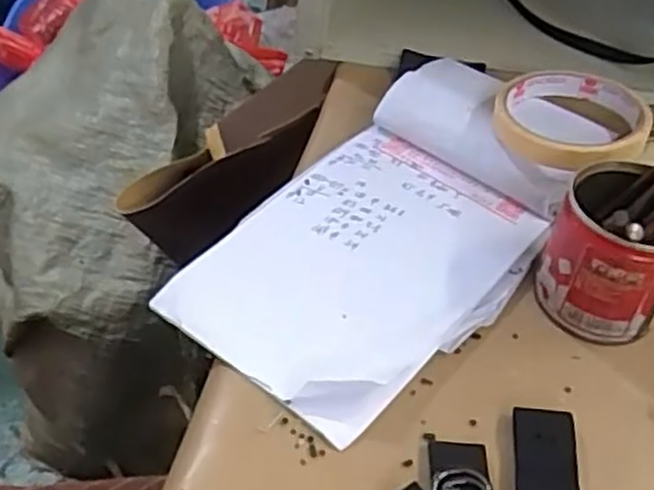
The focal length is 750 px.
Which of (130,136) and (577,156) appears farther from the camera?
(130,136)

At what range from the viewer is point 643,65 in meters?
0.556

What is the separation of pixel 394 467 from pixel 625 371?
0.131m

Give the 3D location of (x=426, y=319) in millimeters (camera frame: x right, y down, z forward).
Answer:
(50, 37, 376)

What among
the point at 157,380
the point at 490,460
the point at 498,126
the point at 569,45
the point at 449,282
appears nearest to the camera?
the point at 490,460

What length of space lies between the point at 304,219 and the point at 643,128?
7.87 inches

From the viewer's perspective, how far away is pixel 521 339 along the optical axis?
0.386m

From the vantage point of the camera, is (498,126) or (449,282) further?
(498,126)

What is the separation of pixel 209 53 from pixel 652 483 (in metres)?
0.834

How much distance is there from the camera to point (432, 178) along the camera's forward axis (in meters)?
0.453

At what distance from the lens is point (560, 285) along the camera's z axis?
0.379m

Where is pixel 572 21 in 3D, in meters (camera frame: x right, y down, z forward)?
(0.219, -0.199, 0.668)

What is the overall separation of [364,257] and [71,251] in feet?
1.757

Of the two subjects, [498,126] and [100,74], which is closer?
[498,126]

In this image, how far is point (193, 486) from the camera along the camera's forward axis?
31.2 centimetres

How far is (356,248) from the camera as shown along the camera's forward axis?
1.353ft

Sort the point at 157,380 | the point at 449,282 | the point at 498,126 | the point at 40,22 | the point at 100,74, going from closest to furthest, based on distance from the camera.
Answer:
the point at 449,282
the point at 498,126
the point at 157,380
the point at 100,74
the point at 40,22

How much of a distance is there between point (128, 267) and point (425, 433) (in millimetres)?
562

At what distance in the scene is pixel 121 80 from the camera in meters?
0.943

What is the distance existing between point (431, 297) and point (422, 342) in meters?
0.031

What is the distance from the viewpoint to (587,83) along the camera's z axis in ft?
1.553

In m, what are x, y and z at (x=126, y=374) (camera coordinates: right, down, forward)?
(-0.222, 0.144, 0.828)

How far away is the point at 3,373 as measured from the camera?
52.33 inches
